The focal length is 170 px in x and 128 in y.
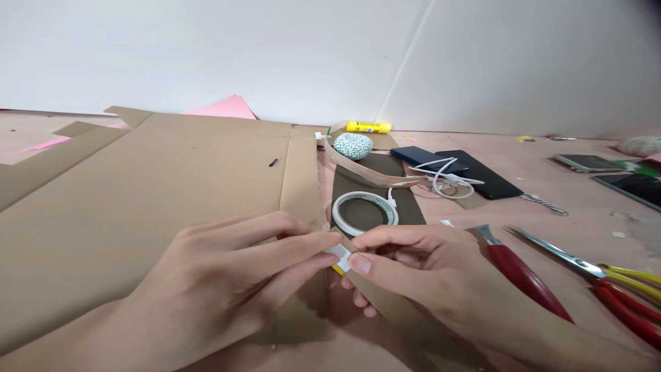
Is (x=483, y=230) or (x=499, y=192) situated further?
(x=499, y=192)

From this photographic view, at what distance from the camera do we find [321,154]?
0.358m

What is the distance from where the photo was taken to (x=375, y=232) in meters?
0.138

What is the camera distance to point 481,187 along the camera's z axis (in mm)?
331

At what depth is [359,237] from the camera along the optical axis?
0.139 meters

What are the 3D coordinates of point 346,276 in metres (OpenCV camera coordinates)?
(0.012, 0.091, 0.128)

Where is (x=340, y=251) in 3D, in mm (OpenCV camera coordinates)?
(7, 69, 132)

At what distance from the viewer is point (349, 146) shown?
307 millimetres

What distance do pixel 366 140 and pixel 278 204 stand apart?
0.226 meters

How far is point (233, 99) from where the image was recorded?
1.204 feet

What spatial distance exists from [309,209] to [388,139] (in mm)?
350

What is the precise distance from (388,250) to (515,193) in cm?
35.4

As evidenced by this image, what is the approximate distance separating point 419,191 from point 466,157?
19.7cm

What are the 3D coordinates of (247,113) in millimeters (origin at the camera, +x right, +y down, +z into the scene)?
(-204, -237, 391)

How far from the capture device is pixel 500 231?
267 mm

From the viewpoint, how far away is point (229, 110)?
1.238ft

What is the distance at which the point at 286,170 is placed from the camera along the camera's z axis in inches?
11.33

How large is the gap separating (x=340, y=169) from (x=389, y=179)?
9.5cm

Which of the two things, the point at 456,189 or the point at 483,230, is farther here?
the point at 456,189

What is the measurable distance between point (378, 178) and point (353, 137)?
0.402 feet
